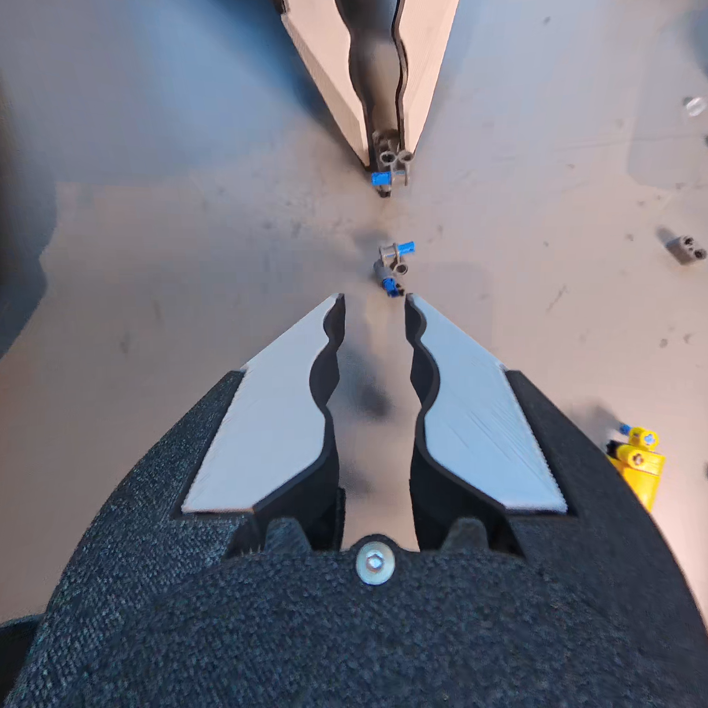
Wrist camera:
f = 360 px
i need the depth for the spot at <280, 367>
The camera's distance to the spot at <280, 367> comes out to 9.7 cm.
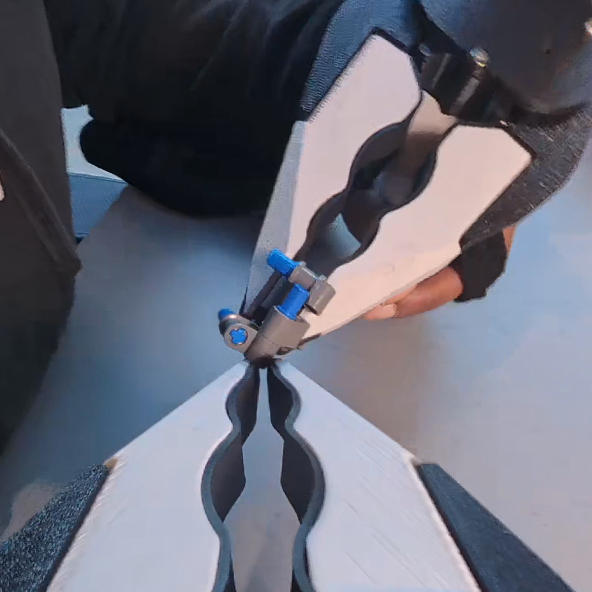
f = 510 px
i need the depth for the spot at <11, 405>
The camera's distance to the spot at <11, 405> comes out to 21.5 cm.
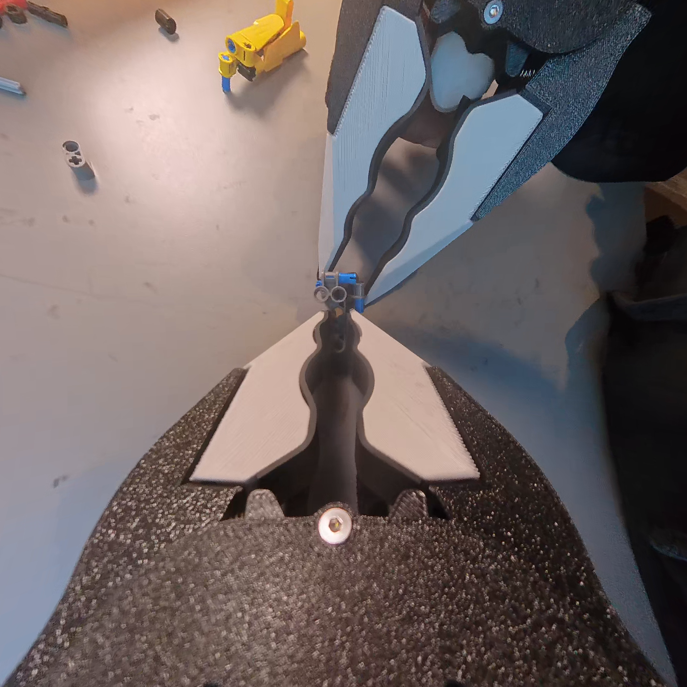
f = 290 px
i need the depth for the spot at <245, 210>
The camera's distance to the spot at <245, 210> comes out to 15.9 cm.
